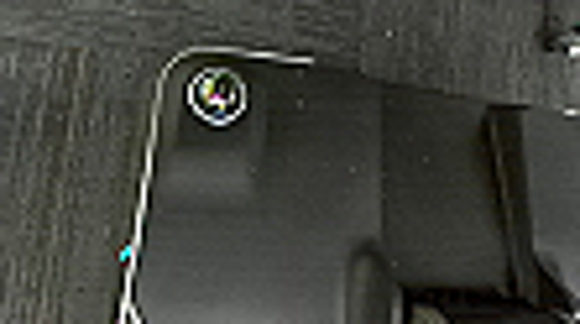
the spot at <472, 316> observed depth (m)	0.40
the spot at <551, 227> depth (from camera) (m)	0.52
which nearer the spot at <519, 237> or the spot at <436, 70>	spot at <519, 237>
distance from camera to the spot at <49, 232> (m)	0.65
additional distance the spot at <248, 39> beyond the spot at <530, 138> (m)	0.21
